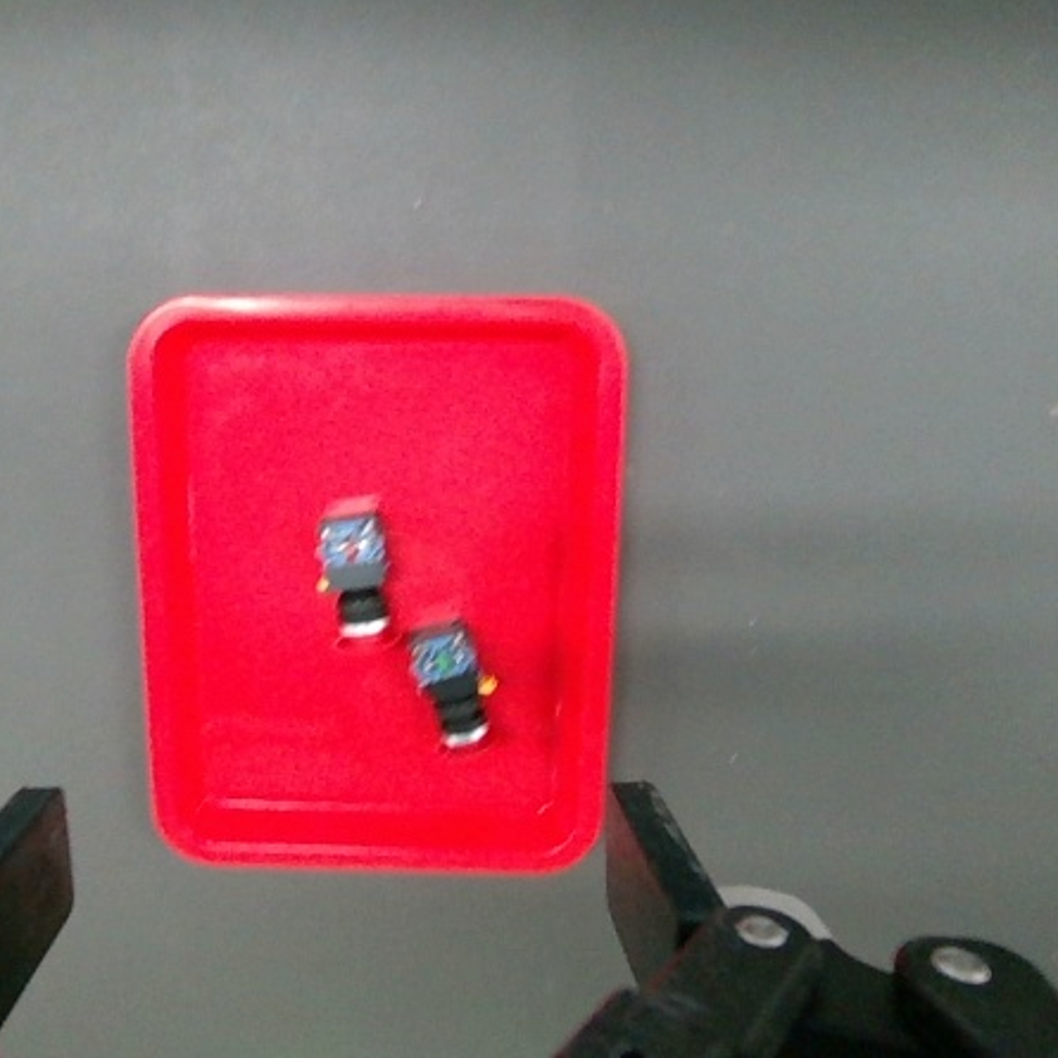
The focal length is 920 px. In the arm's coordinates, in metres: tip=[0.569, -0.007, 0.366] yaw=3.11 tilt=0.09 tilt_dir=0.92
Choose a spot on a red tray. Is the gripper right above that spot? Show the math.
Red tray: pixel (227, 752)
Spot straight below the gripper: (414, 503)
Gap right in the picture ≈ -0.118 m
Gap up in the picture ≈ -0.153 m
Picture right, in the arm's axes = (cos(yaw), sin(yaw)) = (cos(3.11), sin(3.11)) = (-1.000, 0.032)
Picture up, in the arm's axes = (-sin(yaw), cos(yaw)) = (-0.032, -1.000)
Move = gap right · picture right + gap up · picture up = -0.118 · (-1.000, 0.032) + (-0.153) · (-0.032, -1.000) = (0.123, 0.149) m
Goal = tip + move = (0.569, -0.007) + (0.123, 0.149) = (0.692, 0.142) m
Distance to move = √(0.123² + 0.149²) = 0.193 m
Lined up (within 0.02 m)? 0.193 ≥ 0.02, so no
